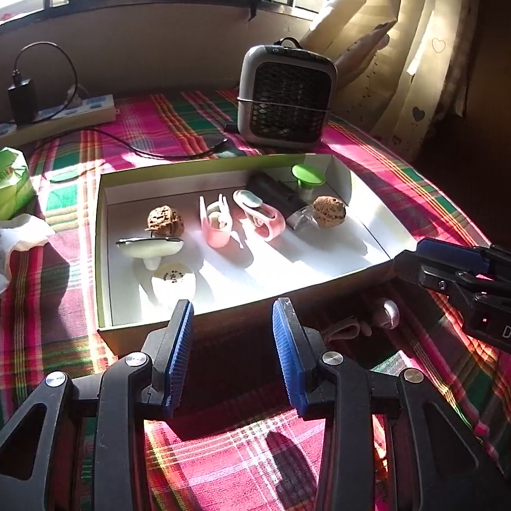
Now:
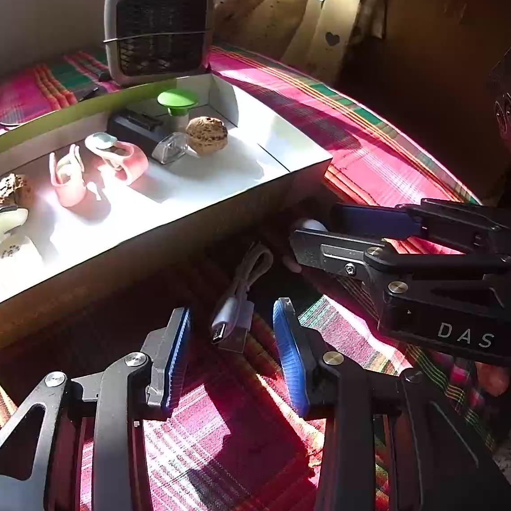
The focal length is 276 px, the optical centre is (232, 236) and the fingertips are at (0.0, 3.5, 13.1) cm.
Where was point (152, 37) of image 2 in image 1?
[281, 107]
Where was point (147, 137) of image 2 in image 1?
[283, 203]
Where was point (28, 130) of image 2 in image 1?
[175, 169]
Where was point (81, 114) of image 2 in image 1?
[225, 168]
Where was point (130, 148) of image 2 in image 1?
[273, 211]
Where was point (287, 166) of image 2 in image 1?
[386, 249]
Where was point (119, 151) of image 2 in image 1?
[262, 211]
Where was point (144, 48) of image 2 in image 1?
[273, 114]
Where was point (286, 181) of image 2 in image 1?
[388, 264]
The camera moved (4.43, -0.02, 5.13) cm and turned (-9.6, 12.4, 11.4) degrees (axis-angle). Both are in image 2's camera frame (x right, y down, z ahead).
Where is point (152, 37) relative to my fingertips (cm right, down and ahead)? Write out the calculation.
In image 1: (281, 107)
Lens distortion: too large to triangulate
Depth by eye ≈ 22.1 cm
Right of the camera ≈ -8.2 cm
Down from the camera ≈ -20.5 cm
From the fingertips = (right, down, depth) - fingertips = (-8.2, -20.5, 22.1) - (0.0, 3.5, 13.1) = (-8.2, -24.0, 9.0) cm
Would closing now pinch that exact spot? no
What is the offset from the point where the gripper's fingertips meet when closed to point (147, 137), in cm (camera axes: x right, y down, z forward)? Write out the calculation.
In image 1: (283, 203)
Lens distortion: too large to triangulate
Depth by eye ≈ 17.6 cm
Right of the camera ≈ -5.9 cm
Down from the camera ≈ -6.9 cm
From the fingertips = (right, down, depth) - fingertips = (-5.9, -6.9, 17.6) - (0.0, 3.5, 13.1) = (-5.9, -10.4, 4.5) cm
Would closing now pinch that exact spot? no
